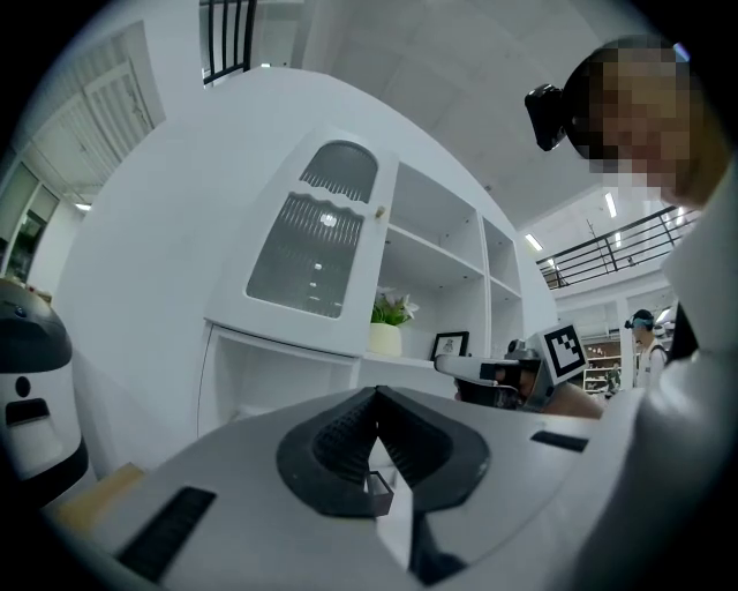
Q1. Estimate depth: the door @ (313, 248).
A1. 33.2 cm

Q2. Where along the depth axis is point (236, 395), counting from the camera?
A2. 36.3 cm

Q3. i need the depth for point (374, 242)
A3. 37.8 cm

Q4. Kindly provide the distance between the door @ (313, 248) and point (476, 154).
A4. 513.4 cm

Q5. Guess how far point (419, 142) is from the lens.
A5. 107.9 cm

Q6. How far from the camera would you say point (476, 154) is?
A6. 314.0 cm

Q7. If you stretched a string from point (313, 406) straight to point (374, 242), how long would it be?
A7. 34.8 cm

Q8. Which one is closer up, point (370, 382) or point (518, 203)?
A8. point (370, 382)

